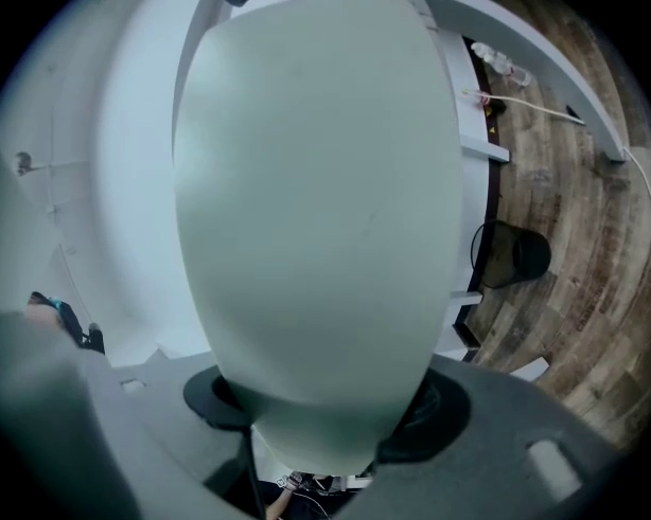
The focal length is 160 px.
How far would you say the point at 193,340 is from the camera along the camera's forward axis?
0.795 meters

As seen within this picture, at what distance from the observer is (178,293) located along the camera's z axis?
0.768 m

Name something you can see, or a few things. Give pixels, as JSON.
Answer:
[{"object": "folder", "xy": [313, 202]}]

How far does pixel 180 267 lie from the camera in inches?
26.94

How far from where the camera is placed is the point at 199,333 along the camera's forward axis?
0.852m

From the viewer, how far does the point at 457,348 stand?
0.666 m
